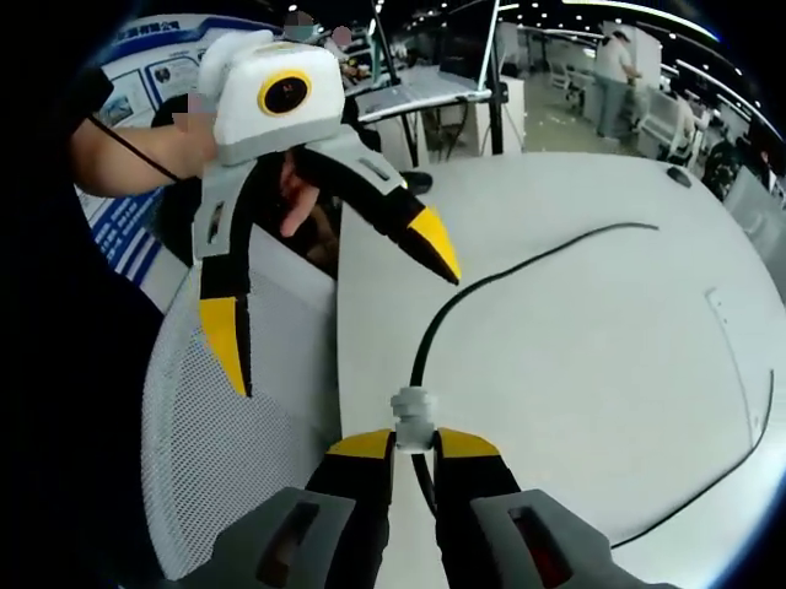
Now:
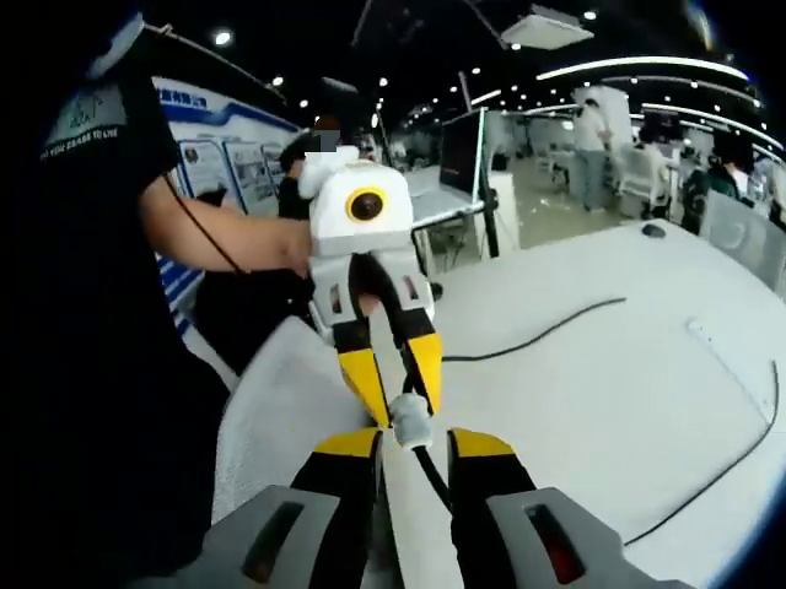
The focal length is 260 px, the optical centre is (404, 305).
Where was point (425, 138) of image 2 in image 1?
[429, 40]
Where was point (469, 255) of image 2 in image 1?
[468, 152]
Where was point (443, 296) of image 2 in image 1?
[433, 187]
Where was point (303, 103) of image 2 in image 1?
[292, 7]
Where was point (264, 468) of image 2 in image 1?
[204, 413]
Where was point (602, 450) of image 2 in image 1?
[608, 419]
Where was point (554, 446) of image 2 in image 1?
[554, 401]
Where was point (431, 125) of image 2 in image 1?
[438, 29]
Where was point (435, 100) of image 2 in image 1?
[443, 4]
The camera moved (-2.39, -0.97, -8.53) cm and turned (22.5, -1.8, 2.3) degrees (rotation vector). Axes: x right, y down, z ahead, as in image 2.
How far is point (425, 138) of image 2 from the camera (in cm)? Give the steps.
In image 1: (429, 40)
Lens distortion: too large to triangulate
Depth ≈ 381.4 cm
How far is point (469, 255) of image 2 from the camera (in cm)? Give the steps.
In image 1: (468, 152)
Lens distortion: too large to triangulate
Depth ≈ 229.6 cm
